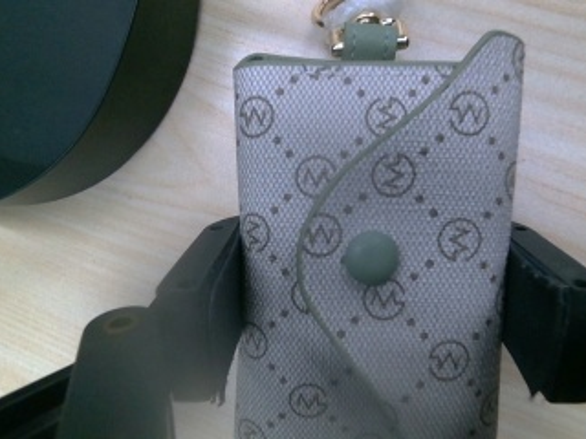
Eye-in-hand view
1. Where in the image can you see a grey patterned key pouch?
<379, 238>
